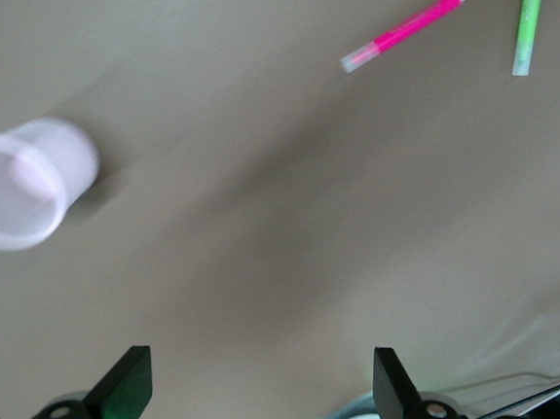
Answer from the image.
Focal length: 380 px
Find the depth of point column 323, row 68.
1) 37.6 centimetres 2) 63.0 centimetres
1) 37.6 centimetres
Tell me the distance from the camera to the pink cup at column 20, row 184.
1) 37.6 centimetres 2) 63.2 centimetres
1) 37.6 centimetres
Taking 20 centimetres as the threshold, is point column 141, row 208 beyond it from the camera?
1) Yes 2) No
1) Yes
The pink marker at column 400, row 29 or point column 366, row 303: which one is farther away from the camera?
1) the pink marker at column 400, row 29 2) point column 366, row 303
2) point column 366, row 303
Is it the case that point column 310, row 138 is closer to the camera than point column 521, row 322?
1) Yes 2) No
1) Yes
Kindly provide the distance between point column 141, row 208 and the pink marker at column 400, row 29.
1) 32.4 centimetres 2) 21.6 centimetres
1) 32.4 centimetres
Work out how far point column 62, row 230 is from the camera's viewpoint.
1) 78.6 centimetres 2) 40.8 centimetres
2) 40.8 centimetres
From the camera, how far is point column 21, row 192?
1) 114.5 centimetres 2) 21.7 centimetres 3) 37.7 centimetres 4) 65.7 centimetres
3) 37.7 centimetres
